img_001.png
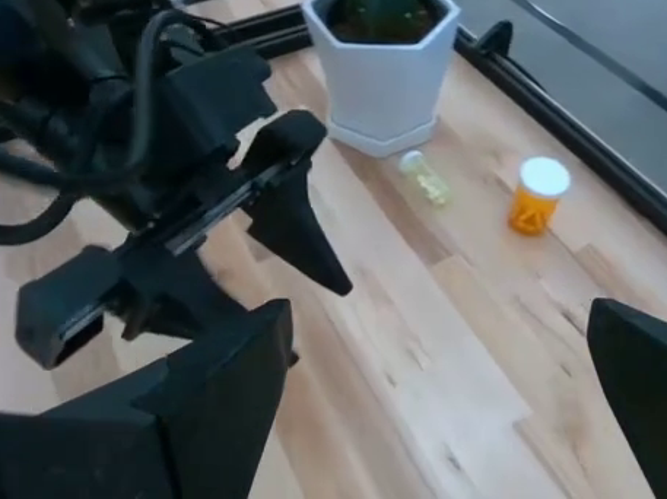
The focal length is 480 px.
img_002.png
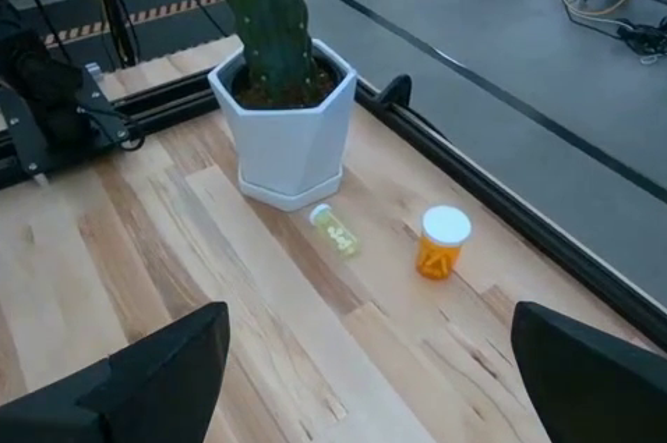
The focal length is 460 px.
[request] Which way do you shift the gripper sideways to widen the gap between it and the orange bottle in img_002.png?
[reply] Left
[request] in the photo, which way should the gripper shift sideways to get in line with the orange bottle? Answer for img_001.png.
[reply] Right
